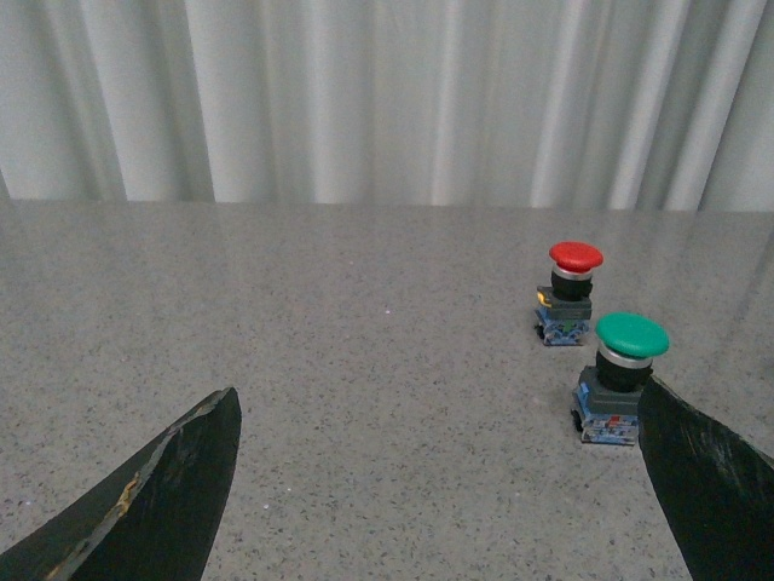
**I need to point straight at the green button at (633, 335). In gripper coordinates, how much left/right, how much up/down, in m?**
To center the green button at (633, 335) on the tool axis, the gripper moves 0.122 m to the right and 0.080 m down.

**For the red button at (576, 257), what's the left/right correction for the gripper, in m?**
Roughly 0.127 m to the right for the red button at (576, 257).

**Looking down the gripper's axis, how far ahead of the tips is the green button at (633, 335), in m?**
Estimated 0.134 m.

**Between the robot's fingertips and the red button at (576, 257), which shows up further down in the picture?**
The robot's fingertips are further down in the picture.

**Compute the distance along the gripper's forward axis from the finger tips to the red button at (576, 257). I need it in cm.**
23.6 cm or so.

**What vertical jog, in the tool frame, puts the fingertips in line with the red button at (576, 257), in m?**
In the gripper's own frame, the vertical correction needed to align with the red button at (576, 257) is 0.081 m down.

